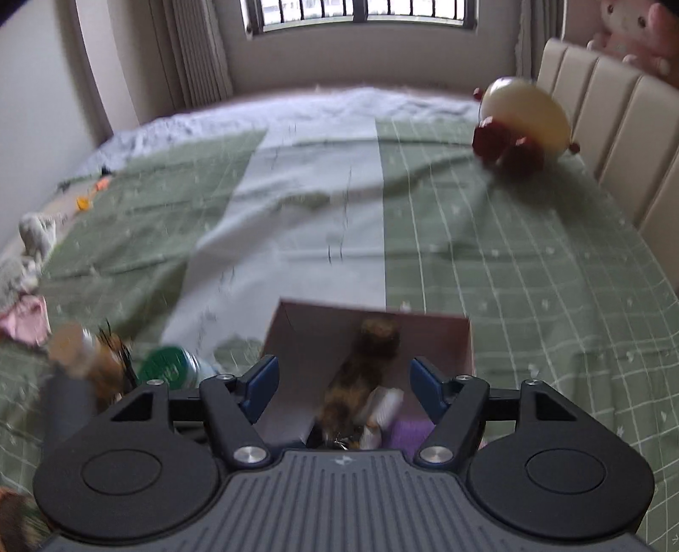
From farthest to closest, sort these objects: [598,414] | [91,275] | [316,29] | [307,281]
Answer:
1. [316,29]
2. [91,275]
3. [307,281]
4. [598,414]

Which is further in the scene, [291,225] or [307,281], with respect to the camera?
[291,225]

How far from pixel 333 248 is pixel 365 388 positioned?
238 millimetres

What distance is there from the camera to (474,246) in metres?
0.447

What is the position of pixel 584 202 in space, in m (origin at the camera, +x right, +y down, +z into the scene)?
(0.497, -0.174, 0.498)

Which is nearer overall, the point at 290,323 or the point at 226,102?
the point at 290,323

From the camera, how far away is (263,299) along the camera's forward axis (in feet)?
1.355

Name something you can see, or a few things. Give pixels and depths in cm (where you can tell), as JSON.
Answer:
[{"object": "bedcover", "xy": [509, 276], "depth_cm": 40.4}, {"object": "barred window", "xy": [361, 12]}, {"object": "bed", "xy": [322, 221], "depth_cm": 51.1}, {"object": "padded beige headboard", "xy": [615, 139]}]

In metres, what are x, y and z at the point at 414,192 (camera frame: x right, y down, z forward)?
(0.129, -0.172, 0.550)

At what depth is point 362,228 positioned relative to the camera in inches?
19.35

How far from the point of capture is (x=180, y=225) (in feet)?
1.810

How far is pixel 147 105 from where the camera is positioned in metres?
1.486

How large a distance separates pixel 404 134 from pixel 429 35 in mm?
1312

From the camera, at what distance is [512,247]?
1.445 feet

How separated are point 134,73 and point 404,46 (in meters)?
1.656

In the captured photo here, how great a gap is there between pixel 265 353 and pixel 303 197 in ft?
1.066

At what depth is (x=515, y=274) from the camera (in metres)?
0.406

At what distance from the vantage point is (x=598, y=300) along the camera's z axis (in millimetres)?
356
